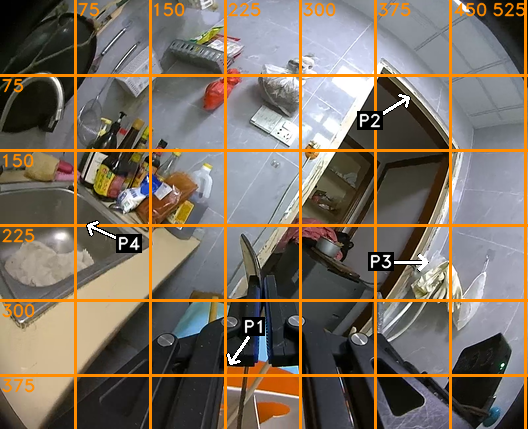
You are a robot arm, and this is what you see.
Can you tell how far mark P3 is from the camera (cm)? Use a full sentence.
Mark P3 lies at roughly 72.7 centimetres from the camera.

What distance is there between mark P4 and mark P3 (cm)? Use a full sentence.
The distance separating mark P4 and mark P3 is roughly 132.6 centimetres.

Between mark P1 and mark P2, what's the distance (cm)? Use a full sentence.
The segment joining mark P1 and mark P2 has a length of 131.6 centimetres.

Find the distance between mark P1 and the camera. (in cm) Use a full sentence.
Mark P1 is at a depth of 6.3 centimetres.

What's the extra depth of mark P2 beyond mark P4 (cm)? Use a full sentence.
The additional distance from the camera to mark P2, beyond mark P4, is 29.8 centimetres.

